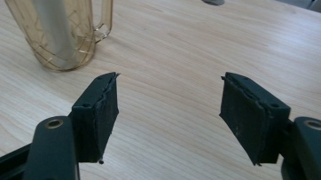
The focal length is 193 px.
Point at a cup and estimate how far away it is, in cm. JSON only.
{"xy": [51, 20], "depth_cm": 17.2}
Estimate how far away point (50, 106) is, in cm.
19.1
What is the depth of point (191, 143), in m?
0.178
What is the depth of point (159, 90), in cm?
21.7
